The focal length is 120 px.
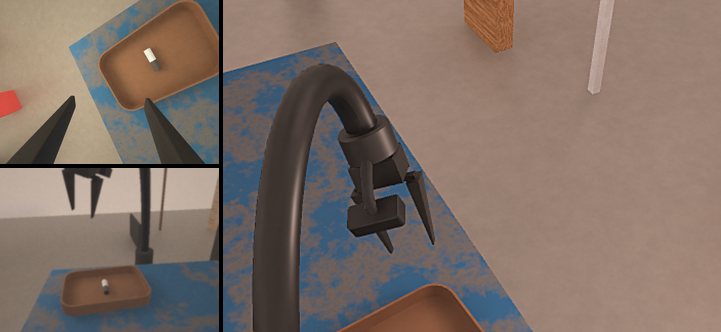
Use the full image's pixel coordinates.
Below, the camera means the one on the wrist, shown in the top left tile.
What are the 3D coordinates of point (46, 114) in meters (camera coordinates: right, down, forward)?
(-0.751, 0.387, 1.440)

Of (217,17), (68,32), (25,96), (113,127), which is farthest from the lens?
(25,96)

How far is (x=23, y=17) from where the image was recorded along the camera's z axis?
130.6cm

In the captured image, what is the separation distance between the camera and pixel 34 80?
4.622 feet

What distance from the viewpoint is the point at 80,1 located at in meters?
1.079

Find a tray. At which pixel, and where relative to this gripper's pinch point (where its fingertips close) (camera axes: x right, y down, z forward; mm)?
[174, 50], offset (170, -99, 212)

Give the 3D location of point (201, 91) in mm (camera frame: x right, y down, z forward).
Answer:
(241, 26, 316)

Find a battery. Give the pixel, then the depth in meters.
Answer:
[152,60], 0.320 meters

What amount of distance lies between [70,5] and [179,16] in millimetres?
1116

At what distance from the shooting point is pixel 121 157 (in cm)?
42.5

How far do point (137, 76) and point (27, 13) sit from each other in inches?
59.48

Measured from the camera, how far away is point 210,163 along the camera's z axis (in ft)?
1.110

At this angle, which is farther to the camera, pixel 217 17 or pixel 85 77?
pixel 85 77

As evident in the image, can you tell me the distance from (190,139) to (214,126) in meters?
0.069

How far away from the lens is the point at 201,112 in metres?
0.324

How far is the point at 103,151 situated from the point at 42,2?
164.3 centimetres

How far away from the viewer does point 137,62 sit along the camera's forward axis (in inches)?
13.80

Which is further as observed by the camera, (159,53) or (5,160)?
(5,160)

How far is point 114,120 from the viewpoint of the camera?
0.409m
